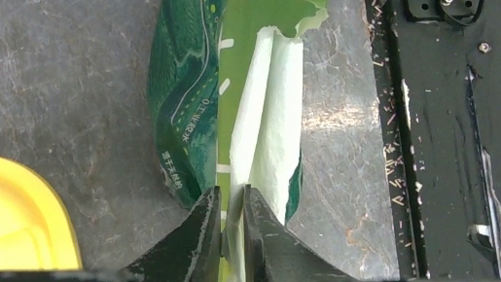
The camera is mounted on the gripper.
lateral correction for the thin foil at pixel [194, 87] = 2.2 cm to the left
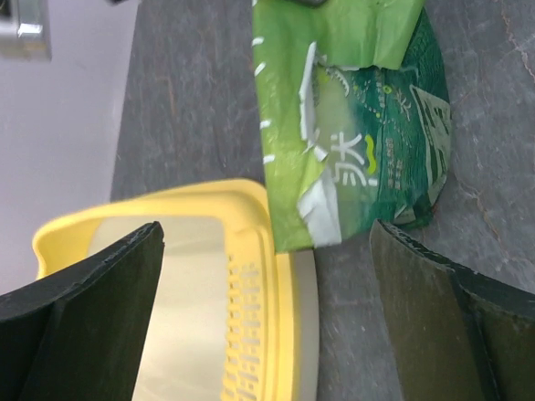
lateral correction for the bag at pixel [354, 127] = 4.8 cm to the right
